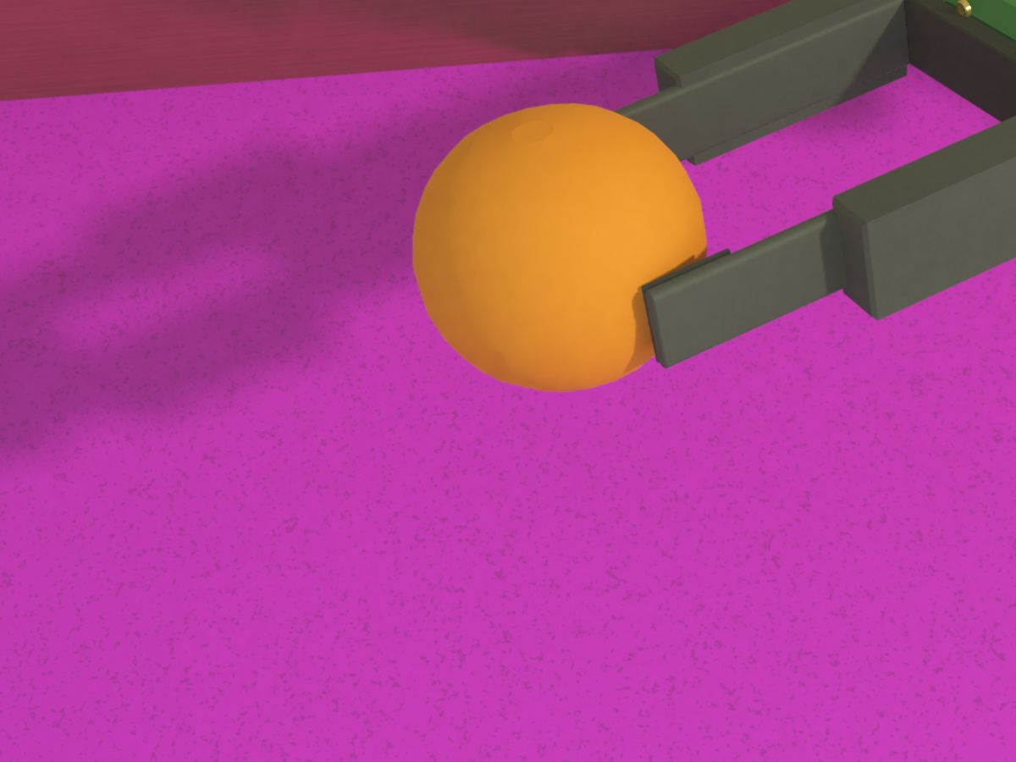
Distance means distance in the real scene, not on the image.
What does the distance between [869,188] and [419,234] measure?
10.4cm

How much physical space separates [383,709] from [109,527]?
0.125 metres

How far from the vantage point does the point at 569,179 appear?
0.421 m

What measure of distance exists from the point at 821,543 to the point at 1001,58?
0.257 meters

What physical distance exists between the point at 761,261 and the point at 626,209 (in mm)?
33

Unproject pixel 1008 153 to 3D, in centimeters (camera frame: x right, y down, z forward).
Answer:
(11.4, -5.2, 42.8)

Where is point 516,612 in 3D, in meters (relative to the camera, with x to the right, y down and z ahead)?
(0.003, 0.083, 0.673)

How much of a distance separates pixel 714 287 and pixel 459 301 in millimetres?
58

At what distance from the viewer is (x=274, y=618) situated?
673 mm

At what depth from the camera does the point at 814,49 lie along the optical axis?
49.9 centimetres

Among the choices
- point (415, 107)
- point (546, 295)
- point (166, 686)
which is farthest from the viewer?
point (415, 107)

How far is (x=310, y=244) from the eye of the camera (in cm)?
75.2

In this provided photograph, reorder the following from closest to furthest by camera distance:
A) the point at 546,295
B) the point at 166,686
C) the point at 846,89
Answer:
the point at 546,295 → the point at 846,89 → the point at 166,686

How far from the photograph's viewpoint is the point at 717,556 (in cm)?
68.3

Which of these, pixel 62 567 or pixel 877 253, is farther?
pixel 62 567

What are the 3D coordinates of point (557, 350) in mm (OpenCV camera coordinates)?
(11, -7, 428)

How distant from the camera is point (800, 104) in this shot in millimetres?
506

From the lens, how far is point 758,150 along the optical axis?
773mm

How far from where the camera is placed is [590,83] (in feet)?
2.596

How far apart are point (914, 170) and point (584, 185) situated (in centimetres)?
7.7

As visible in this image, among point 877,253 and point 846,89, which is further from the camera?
point 846,89

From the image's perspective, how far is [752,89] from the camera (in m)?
0.497
